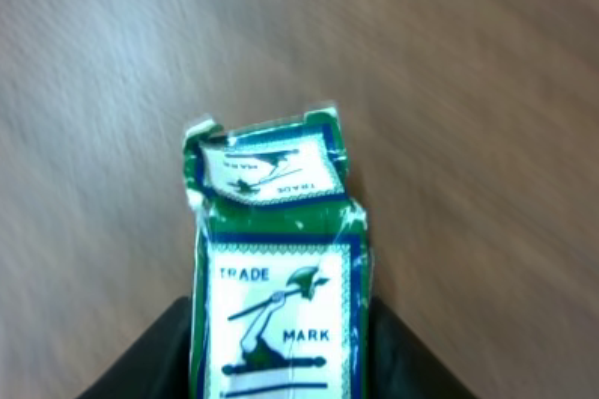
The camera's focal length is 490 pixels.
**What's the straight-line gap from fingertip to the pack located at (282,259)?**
2.3 cm

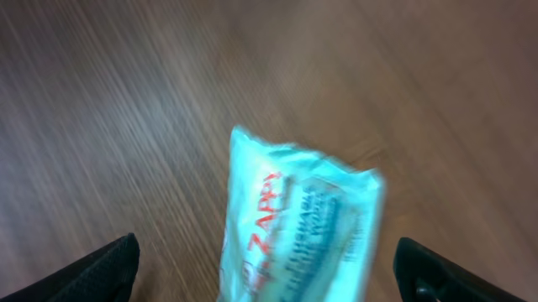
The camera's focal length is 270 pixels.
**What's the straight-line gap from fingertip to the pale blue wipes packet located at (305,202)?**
2.2 cm

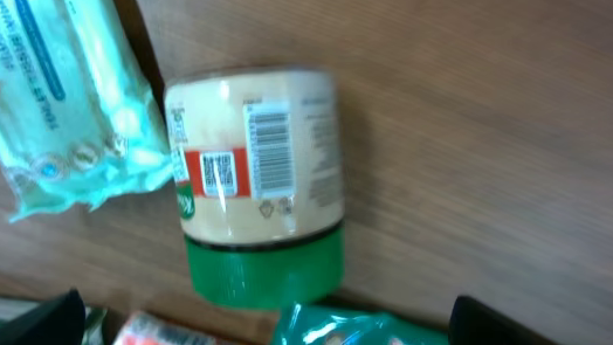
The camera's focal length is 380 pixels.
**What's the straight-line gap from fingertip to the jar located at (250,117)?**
6.2 cm

